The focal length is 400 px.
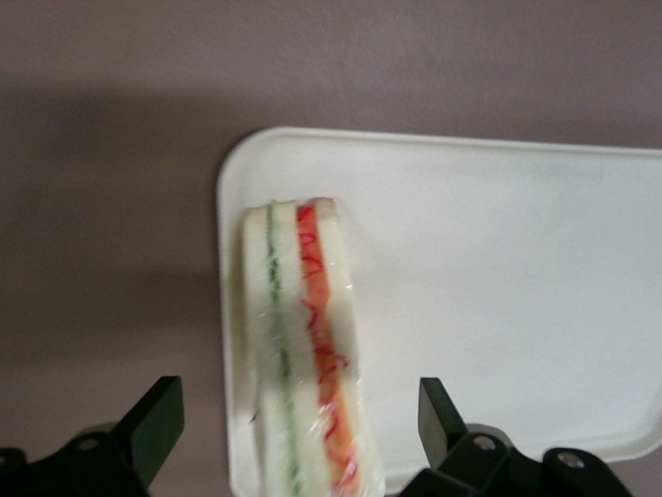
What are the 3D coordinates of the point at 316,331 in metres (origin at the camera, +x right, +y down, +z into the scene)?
(-0.008, 0.035, 0.181)

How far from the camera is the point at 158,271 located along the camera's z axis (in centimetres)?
22.1

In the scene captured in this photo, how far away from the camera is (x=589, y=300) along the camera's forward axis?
29.1cm

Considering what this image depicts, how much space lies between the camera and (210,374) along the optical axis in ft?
0.830

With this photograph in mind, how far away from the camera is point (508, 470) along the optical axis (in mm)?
98

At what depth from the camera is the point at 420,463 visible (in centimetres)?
32.1

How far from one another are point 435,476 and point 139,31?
0.205 meters

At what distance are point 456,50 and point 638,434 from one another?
0.377 meters

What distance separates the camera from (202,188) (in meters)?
0.209

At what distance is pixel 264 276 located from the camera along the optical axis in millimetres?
188

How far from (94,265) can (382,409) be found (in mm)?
210

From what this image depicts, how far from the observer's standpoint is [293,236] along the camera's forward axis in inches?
7.74

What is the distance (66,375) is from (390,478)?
24.5cm

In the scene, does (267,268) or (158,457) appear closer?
(158,457)

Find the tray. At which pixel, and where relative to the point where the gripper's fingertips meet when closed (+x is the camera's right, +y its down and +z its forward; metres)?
[497,300], offset (0.124, -0.020, 0.111)

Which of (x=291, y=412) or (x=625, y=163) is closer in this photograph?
(x=291, y=412)

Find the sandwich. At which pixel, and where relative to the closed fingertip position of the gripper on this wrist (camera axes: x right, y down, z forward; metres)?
[306,352], offset (0.000, -0.009, 0.014)

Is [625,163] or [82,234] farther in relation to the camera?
[625,163]

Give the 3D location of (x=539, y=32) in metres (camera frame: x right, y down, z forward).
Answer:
(0.109, -0.118, 0.212)
